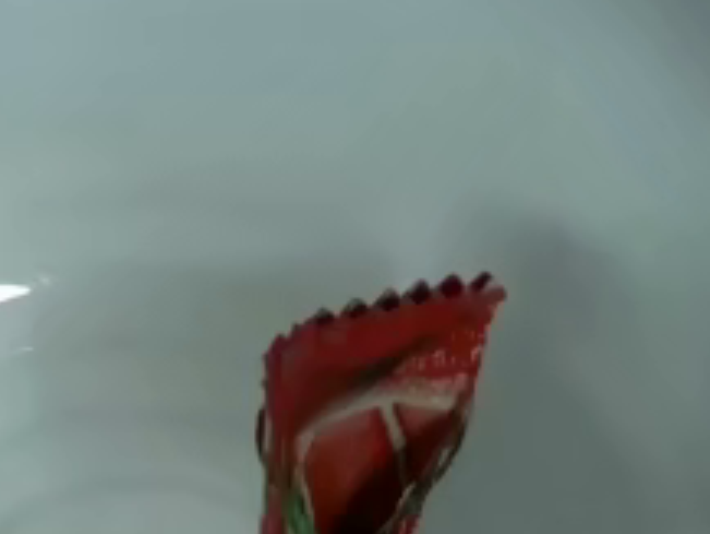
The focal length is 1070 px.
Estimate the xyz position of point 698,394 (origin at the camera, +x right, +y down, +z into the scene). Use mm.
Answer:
(31, 11, 96)

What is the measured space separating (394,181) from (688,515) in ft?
0.132

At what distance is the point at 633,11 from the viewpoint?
91 mm

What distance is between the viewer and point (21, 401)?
10.2 cm

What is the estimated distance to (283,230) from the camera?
98 mm

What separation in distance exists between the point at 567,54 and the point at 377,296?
0.090ft

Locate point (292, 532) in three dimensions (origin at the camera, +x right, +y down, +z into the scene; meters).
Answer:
(-0.005, 0.022, 0.091)

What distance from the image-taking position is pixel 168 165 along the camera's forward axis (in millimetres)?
97

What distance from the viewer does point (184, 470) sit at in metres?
0.104

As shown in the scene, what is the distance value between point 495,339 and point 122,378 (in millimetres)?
36

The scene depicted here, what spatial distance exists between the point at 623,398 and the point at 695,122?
0.025m

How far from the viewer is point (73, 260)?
3.88 inches

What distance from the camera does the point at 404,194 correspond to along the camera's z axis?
0.096m

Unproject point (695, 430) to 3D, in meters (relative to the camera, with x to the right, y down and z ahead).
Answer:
(0.030, 0.015, 0.097)

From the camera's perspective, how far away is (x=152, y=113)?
0.314 feet

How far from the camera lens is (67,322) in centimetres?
10.0

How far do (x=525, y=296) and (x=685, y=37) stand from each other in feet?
0.088
